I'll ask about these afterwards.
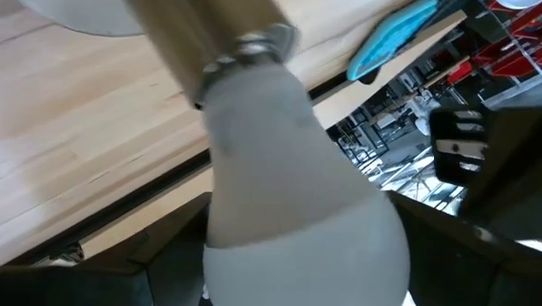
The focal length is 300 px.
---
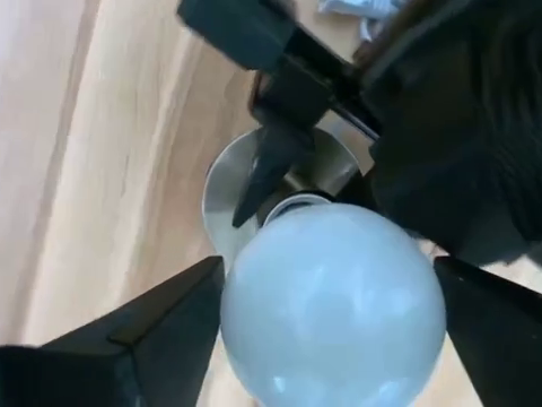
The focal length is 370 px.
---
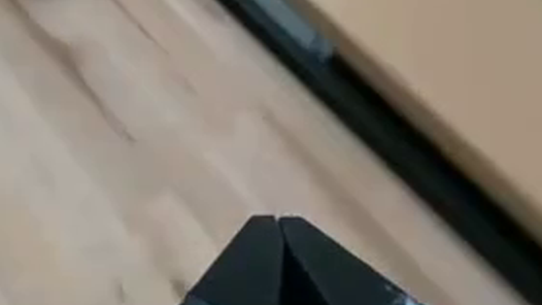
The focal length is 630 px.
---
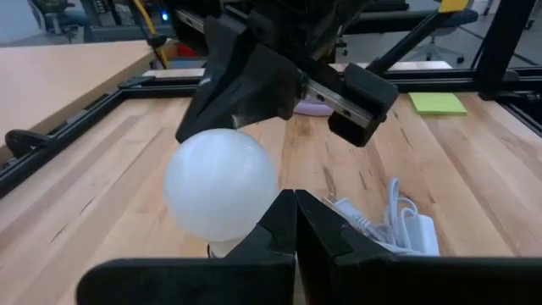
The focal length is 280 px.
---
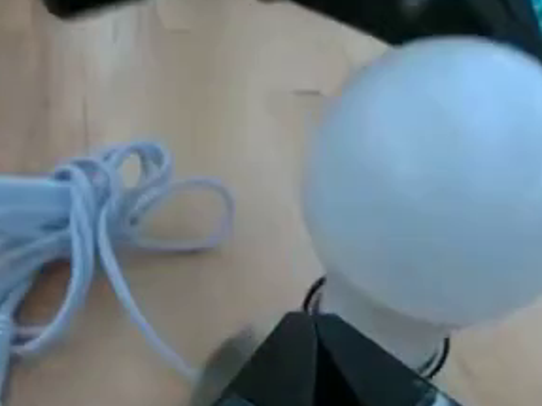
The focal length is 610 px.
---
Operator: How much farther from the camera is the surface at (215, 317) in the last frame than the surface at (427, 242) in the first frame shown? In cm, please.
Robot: 17.7
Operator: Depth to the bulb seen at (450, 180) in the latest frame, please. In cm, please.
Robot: 11.8
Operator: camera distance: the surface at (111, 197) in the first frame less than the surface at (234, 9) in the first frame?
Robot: No.
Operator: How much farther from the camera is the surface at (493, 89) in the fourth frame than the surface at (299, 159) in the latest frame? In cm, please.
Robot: 15.6
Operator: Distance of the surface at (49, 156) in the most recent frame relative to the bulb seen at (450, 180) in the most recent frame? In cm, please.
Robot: 24.5
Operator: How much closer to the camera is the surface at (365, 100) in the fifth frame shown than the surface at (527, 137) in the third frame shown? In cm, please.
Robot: 49.1
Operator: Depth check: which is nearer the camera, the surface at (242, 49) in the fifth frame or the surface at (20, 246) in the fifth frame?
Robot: surface at (20, 246) in the fifth frame
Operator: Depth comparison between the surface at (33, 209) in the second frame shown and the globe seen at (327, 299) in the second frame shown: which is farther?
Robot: surface at (33, 209) in the second frame shown
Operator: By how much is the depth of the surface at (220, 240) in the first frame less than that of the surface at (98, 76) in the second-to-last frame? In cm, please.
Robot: 61.3
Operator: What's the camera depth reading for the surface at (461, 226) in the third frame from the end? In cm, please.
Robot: 51.0
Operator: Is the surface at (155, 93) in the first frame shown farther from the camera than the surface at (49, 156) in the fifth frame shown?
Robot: No.
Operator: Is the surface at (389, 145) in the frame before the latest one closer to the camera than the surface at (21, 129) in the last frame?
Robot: No.
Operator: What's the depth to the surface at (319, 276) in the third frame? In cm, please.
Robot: 8.2
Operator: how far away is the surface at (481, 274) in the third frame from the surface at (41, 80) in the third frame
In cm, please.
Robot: 35.9
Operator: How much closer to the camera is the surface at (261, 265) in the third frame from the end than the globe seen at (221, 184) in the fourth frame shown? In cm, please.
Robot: 3.9
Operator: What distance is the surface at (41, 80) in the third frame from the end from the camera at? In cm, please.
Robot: 45.2
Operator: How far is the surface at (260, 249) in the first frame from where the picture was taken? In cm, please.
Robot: 7.0
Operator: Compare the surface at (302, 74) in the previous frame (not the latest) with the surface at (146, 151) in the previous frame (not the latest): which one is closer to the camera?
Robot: surface at (302, 74) in the previous frame (not the latest)
